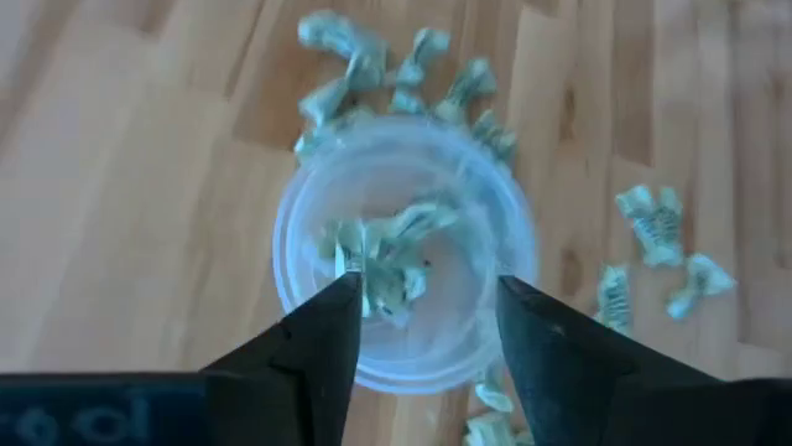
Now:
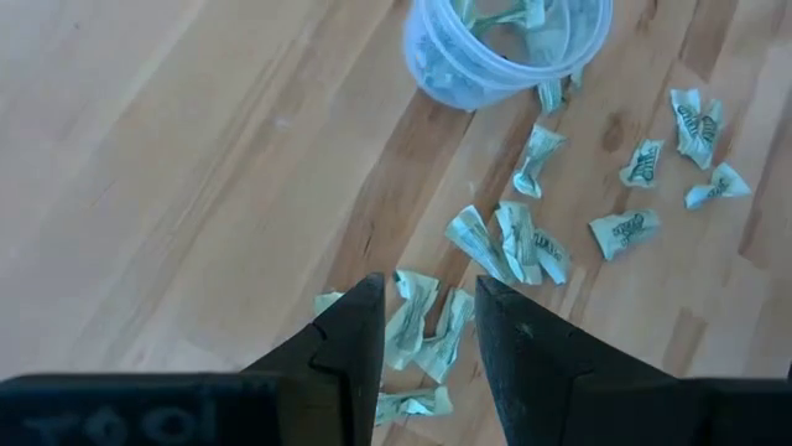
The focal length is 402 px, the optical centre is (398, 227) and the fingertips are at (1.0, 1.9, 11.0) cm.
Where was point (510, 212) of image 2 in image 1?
[483, 436]
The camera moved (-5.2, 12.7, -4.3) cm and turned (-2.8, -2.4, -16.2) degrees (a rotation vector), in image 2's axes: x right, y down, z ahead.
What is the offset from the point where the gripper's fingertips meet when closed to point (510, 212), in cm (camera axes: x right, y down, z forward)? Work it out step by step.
Same point in image 1: (483, 436)
Lens distortion: small
Corrected for the turn = (483, 436) rotated by (2.8, 2.4, 16.2) degrees = (440, 430)
Disparity in y = 430 − 212 = 218 px
Pixels from centre = 430 − 227 = 203 px
Depth = (focal length × move down − pixels from centre × move ahead) / disparity = (402 × 12.7 − 203 × (-4.3)) / 218 = (5105.4 − (-872.9)) / 218 = 5978.3 / 218 = 27.4 cm
Right of the camera = (x − centre x) × depth / focal length = (510 − 398) × 27.4 / 402 = 7.6 cm
Down from the camera = (y − centre y) × depth / focal length = (212 − 227) × 27.4 / 402 = -1.0 cm
From the fingertips = (right, down, depth) − fingertips = (7.6, -1.0, 27.4) − (1.0, 1.9, 11.0) = (6.6, -2.9, 16.4) cm
Would the fingertips close on that exact spot? no
